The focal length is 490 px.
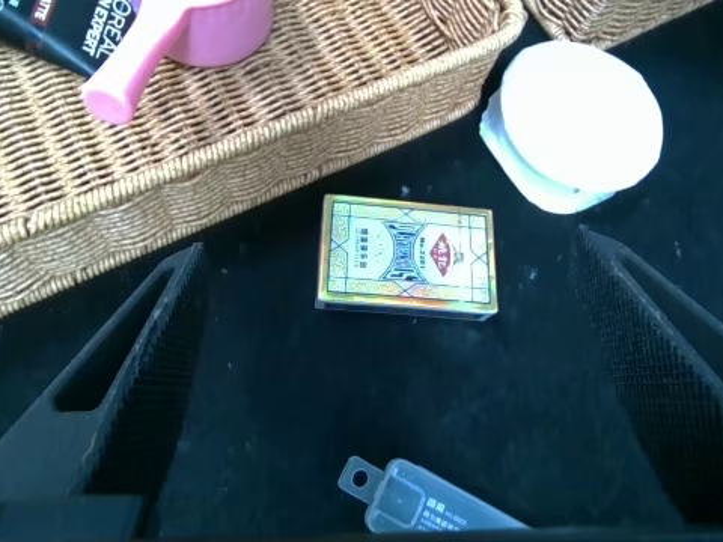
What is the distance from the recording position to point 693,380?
80 mm

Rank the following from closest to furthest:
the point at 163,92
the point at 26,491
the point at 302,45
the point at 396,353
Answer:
1. the point at 26,491
2. the point at 396,353
3. the point at 163,92
4. the point at 302,45

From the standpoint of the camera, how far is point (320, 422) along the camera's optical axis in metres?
0.246

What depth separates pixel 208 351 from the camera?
251mm

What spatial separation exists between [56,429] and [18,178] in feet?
0.824

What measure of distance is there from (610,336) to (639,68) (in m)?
0.331

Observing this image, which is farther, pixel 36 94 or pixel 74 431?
pixel 36 94

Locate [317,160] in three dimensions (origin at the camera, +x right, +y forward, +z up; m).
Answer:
(-0.025, 0.274, 0.062)

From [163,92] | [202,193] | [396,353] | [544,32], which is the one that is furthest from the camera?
[544,32]

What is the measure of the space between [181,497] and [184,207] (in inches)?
5.52

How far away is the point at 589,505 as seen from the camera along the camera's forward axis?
9.73 inches

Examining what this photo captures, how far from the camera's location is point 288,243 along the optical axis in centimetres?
27.6

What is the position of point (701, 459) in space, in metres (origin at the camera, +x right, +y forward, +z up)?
(0.054, 0.078, -0.030)

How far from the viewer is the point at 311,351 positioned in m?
0.257

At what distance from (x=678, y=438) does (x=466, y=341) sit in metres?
0.186

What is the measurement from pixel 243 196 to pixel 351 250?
0.218 feet

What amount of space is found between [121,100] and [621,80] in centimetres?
28.0

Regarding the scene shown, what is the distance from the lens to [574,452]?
0.255m

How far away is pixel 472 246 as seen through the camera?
0.885 feet

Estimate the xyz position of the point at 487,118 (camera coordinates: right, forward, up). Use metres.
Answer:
(0.081, 0.314, 0.098)

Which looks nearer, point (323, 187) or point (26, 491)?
point (26, 491)

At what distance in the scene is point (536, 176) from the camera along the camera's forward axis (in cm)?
28.6

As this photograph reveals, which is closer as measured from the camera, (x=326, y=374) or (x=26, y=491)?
(x=26, y=491)
